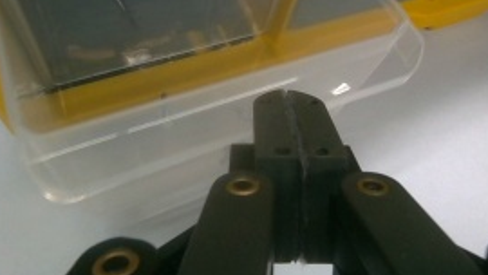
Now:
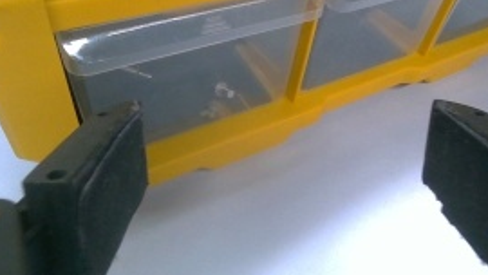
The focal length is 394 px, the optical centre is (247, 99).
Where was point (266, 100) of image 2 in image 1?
[248, 35]
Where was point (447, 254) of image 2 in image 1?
hidden
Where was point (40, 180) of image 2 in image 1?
on the gripper
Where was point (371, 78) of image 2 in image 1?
[369, 22]
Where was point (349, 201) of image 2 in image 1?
hidden
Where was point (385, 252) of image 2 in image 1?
hidden
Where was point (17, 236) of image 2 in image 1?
on the gripper
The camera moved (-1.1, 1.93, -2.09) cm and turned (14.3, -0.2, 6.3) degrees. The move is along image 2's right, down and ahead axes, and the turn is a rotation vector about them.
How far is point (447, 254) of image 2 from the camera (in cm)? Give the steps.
Same point in image 1: hidden, so can't triangulate
Depth by eye ≈ 20.6 cm
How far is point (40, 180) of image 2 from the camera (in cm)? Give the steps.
Same point in image 1: it moves with the camera, so can't triangulate
Depth by eye ≈ 6.6 cm
